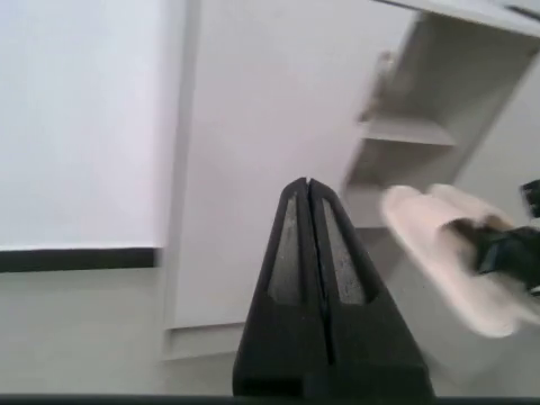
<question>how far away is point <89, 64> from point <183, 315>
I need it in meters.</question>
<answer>Roughly 0.351 meters</answer>
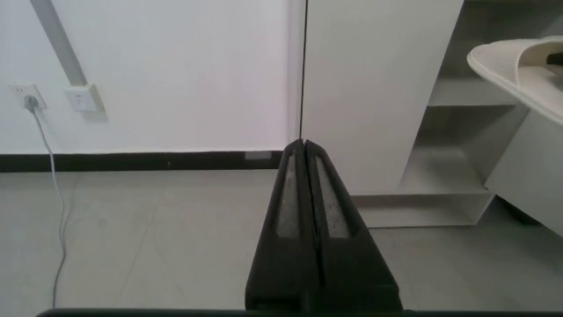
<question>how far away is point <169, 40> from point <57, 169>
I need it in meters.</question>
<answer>Roughly 0.463 meters</answer>
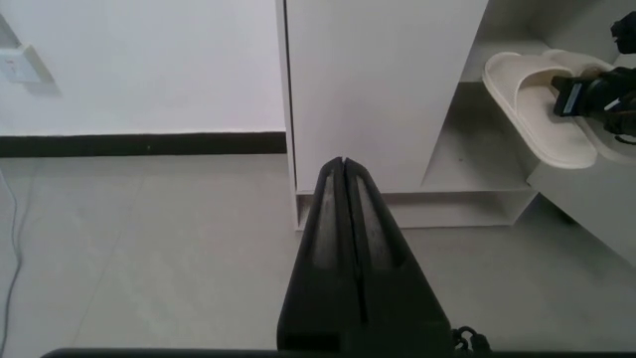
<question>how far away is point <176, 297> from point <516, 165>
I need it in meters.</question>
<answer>Roughly 0.605 meters</answer>
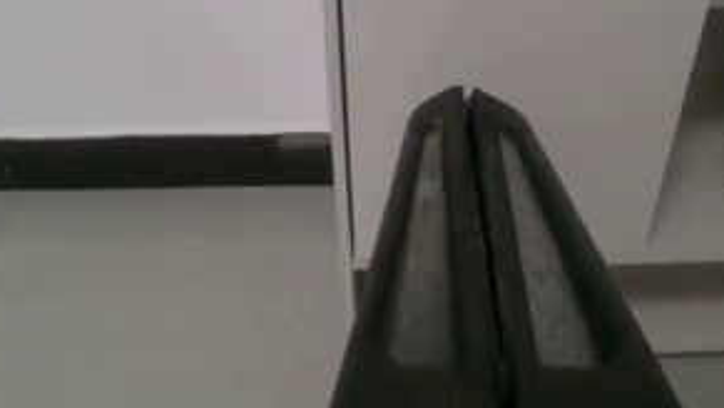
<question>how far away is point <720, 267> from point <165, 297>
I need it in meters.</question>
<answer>Roughly 0.450 meters</answer>
